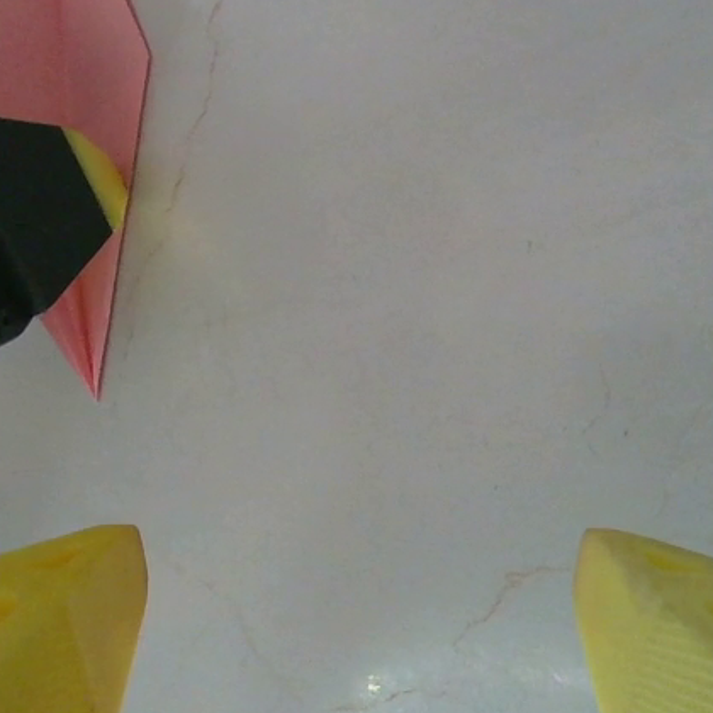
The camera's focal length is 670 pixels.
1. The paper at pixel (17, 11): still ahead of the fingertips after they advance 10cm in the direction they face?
Yes
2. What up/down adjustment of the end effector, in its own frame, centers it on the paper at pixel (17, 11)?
6.4cm up
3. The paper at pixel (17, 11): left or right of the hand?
Left
